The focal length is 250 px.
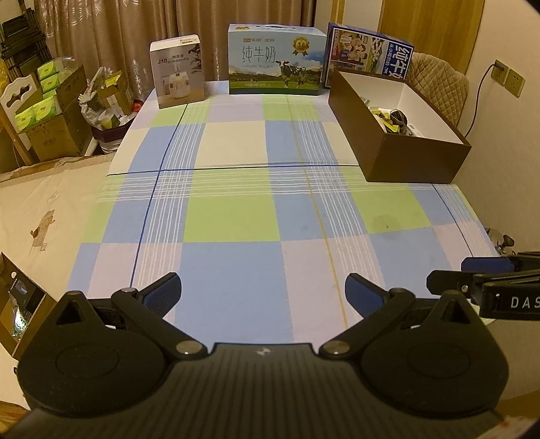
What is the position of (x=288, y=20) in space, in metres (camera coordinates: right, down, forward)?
(0.144, -1.169, 1.184)

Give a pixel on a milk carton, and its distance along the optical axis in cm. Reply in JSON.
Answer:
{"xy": [277, 59], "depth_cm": 60.7}

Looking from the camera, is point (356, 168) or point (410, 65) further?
point (410, 65)

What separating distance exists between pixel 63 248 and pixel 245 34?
85.0 centimetres

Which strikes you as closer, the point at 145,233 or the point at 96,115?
the point at 145,233

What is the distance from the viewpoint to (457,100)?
0.757m

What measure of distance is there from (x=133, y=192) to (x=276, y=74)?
506 millimetres

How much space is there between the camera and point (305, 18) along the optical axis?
117.6cm

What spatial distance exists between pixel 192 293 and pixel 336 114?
56.0 centimetres

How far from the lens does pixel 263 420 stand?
37 millimetres

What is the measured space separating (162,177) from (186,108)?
27.9cm

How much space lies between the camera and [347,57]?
0.646m

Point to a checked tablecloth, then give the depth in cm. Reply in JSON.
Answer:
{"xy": [233, 216], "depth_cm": 40.2}

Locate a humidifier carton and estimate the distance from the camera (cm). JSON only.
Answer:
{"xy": [177, 71], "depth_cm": 55.8}

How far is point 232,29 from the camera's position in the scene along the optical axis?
54.2 centimetres

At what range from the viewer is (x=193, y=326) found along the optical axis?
284 mm

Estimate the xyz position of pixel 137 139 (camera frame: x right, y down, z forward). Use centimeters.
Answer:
(-30.4, -18.1, 53.4)

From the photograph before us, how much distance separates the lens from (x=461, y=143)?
1.389 feet

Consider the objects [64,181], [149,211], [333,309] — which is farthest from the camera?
[64,181]

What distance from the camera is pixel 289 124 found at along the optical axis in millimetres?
587
